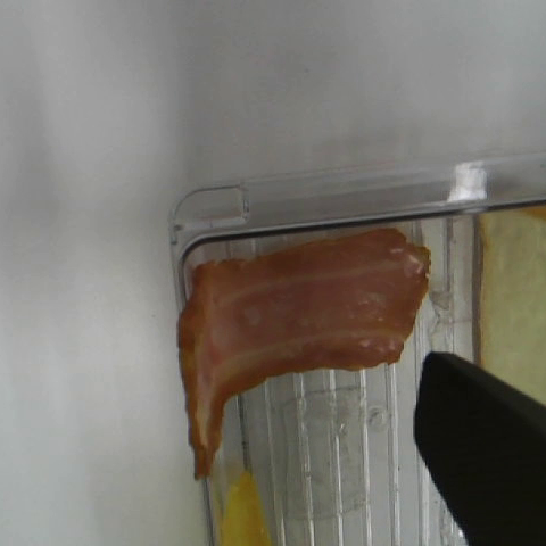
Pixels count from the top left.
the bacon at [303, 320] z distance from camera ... 19.6 centimeters
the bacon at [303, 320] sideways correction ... Right: 4.0 centimeters
